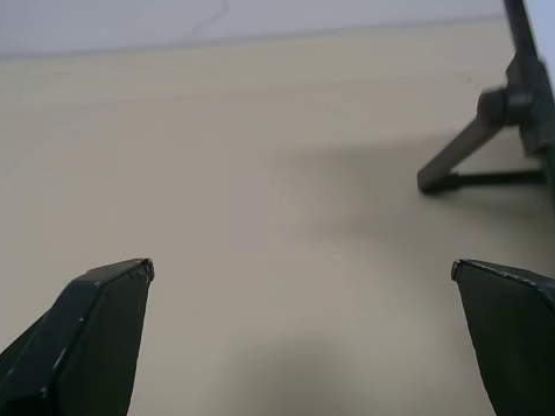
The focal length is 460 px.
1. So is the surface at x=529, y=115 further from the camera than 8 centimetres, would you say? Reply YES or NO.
YES
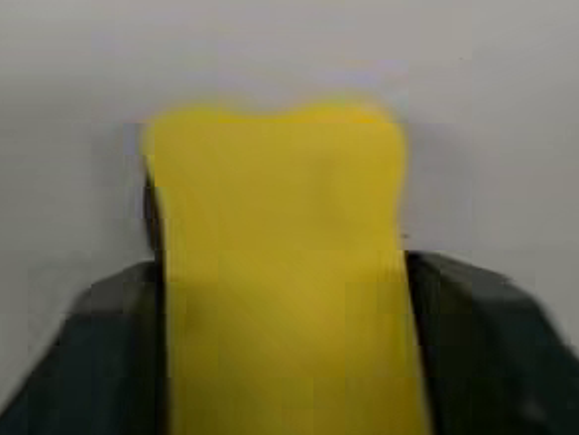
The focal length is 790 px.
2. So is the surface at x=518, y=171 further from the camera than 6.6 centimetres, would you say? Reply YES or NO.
YES
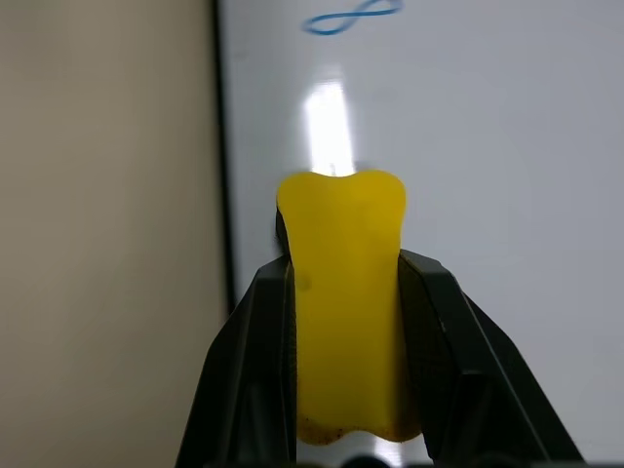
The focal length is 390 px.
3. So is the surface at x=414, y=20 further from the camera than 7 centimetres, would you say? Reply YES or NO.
YES
